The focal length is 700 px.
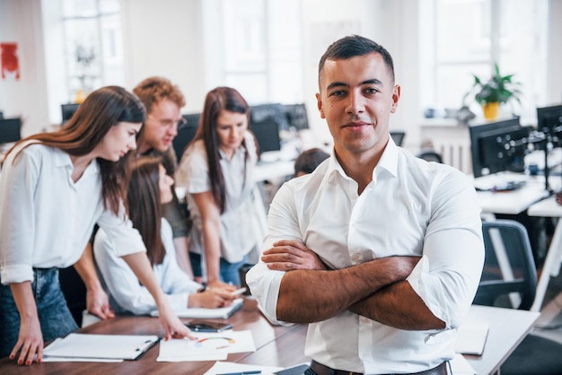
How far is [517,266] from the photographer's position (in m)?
2.85

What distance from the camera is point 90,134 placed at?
226 centimetres

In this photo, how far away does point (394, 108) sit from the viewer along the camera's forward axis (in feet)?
5.09

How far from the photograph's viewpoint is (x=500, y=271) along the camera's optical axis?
9.52ft

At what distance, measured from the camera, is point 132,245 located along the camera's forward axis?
2465 millimetres

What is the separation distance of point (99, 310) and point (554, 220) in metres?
4.23

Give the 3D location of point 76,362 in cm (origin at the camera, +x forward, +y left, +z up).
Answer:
(211, 61, -53)

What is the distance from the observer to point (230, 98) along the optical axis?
3303 millimetres

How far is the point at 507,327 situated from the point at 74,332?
1.45 m

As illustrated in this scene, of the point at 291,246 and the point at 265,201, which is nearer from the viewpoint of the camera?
the point at 291,246

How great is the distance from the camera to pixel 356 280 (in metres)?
1.44

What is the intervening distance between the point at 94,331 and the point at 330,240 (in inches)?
47.6

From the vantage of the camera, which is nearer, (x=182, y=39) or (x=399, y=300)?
(x=399, y=300)

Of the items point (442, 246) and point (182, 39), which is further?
point (182, 39)

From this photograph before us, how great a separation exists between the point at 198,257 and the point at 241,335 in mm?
1154

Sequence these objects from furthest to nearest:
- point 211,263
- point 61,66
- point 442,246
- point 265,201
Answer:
point 61,66 → point 265,201 → point 211,263 → point 442,246

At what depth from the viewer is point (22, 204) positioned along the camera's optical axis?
7.07 feet

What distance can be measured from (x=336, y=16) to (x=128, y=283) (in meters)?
5.46

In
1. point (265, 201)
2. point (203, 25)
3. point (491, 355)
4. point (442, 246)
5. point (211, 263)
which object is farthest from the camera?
point (203, 25)

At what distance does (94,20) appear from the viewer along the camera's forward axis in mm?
9945

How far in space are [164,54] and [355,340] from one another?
7842 millimetres

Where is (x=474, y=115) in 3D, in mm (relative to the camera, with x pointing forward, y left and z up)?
(7180, -1981, 740)

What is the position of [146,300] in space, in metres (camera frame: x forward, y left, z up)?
(2.56, 0.49, -0.42)
